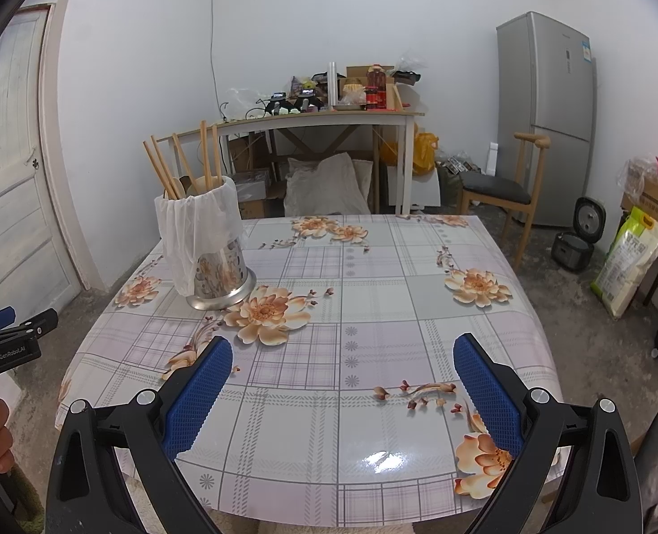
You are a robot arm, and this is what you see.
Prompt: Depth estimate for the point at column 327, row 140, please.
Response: 189.5 centimetres.

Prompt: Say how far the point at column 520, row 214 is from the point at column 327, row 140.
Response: 152.7 centimetres.

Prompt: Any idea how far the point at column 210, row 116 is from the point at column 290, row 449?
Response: 262.2 centimetres.

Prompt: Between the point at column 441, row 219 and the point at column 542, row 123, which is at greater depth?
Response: The point at column 542, row 123.

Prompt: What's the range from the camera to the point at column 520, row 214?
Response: 161.8 centimetres.

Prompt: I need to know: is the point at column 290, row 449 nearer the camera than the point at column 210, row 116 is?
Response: Yes.

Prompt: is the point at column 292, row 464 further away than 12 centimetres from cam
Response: Yes.

